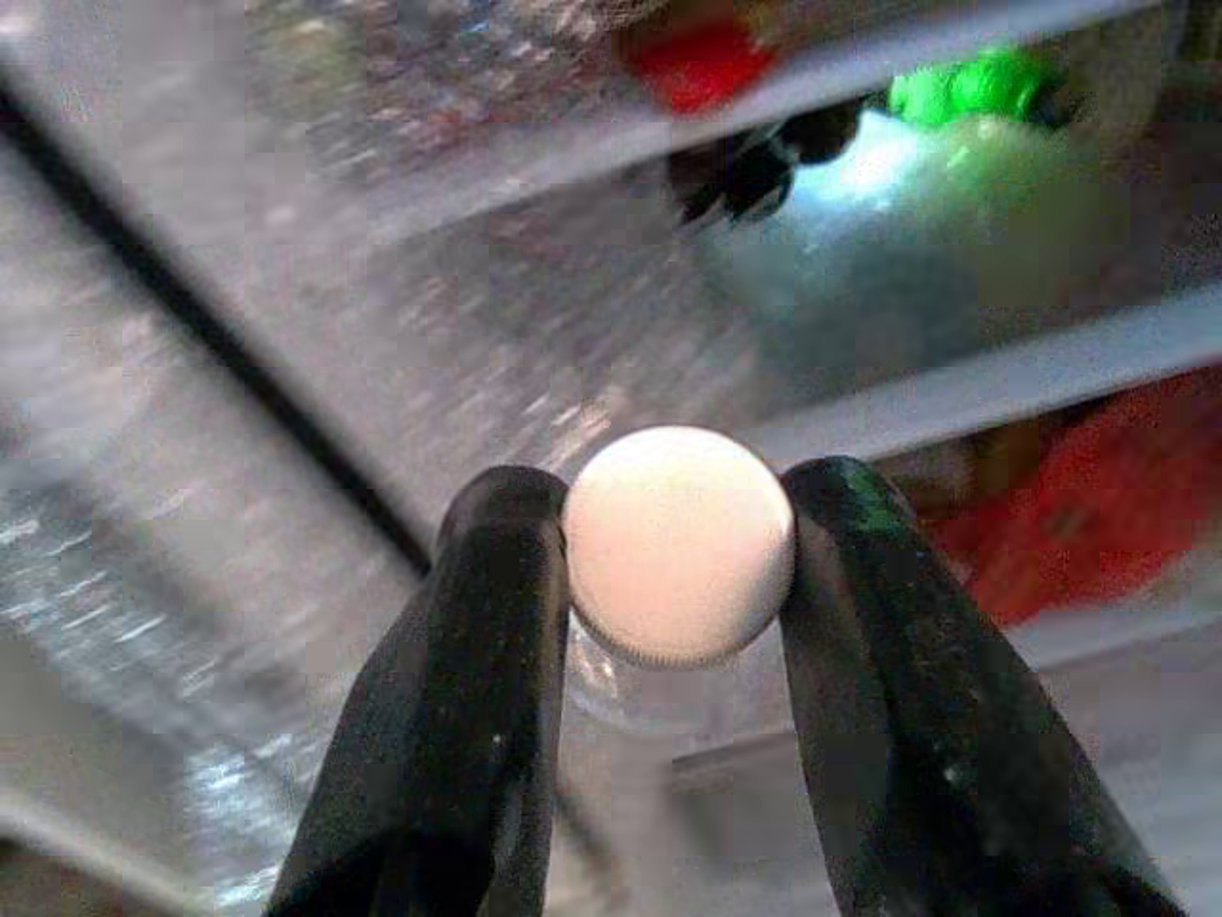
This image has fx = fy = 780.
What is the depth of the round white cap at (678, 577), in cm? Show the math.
Physical span ≈ 2.9 cm
Endpoints: (678, 426), (678, 665)
Apparent span = 665 - 426 = 239 px
Depth = focal length × physical span / apparent span = 780 × 2.9 / 239 = 9.5 cm
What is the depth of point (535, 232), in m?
0.233
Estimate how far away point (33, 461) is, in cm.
14.9
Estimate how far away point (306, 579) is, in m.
0.183
